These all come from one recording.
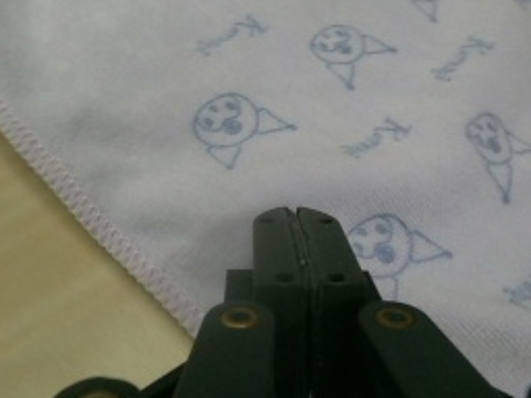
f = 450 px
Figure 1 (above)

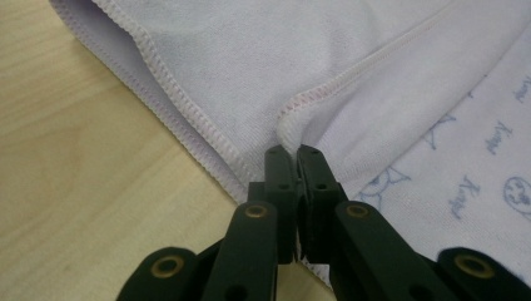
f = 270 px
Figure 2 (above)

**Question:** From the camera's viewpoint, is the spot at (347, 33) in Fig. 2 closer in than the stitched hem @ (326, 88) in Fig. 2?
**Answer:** No

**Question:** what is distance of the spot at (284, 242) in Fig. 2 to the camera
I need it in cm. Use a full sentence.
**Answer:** From where the picture was taken, the spot at (284, 242) in Fig. 2 is about 7.9 centimetres away.

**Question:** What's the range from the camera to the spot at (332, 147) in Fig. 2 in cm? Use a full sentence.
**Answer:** Looking through the camera, the spot at (332, 147) in Fig. 2 is about 12.4 centimetres away.

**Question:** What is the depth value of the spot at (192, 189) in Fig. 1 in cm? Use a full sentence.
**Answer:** The spot at (192, 189) in Fig. 1 lies at roughly 12.1 centimetres from the camera.

